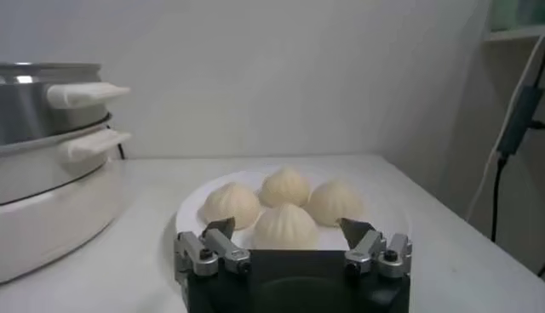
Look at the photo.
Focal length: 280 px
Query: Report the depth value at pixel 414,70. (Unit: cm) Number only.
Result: 59.5
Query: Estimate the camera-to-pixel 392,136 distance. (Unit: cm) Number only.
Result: 64.4
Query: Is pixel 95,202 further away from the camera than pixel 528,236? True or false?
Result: false
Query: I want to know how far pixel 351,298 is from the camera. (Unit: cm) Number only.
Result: 12.6
